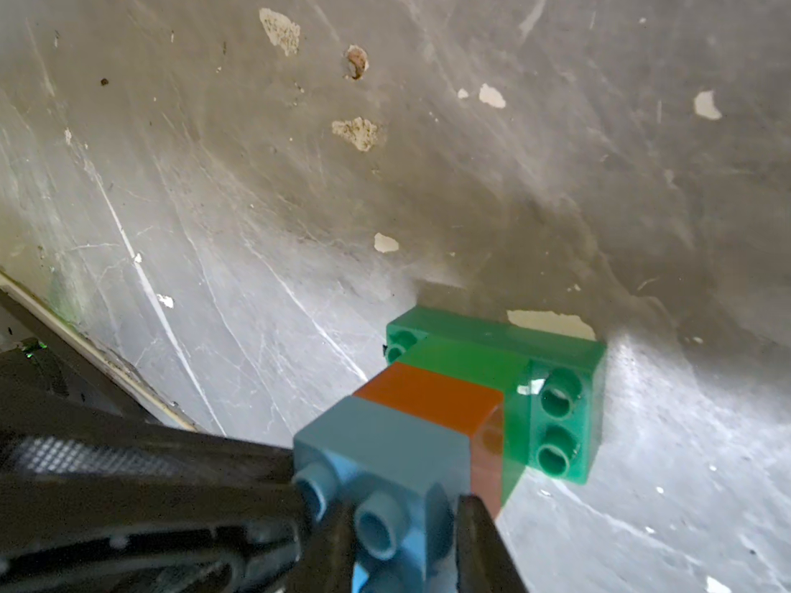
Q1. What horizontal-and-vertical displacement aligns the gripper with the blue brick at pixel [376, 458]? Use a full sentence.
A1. For a straight-on approach to the blue brick at pixel [376, 458], shift the end effector 0.004 meters to the left and 0.015 meters up.

